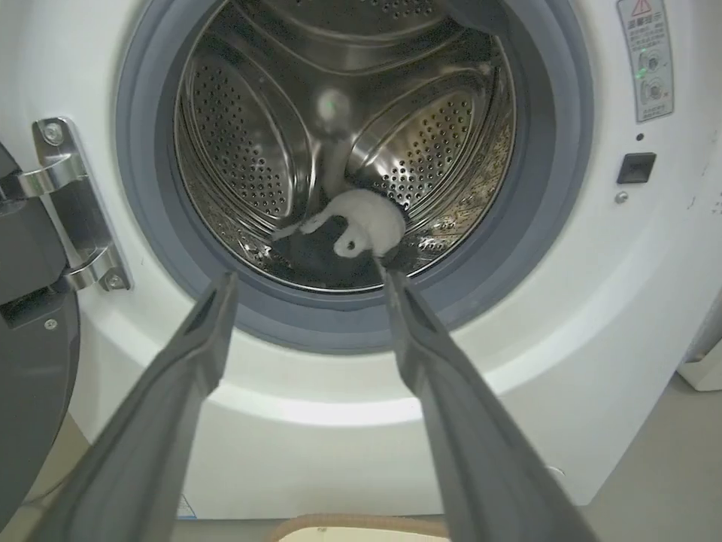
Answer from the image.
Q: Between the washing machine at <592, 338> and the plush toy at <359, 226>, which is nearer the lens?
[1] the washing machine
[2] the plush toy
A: 1
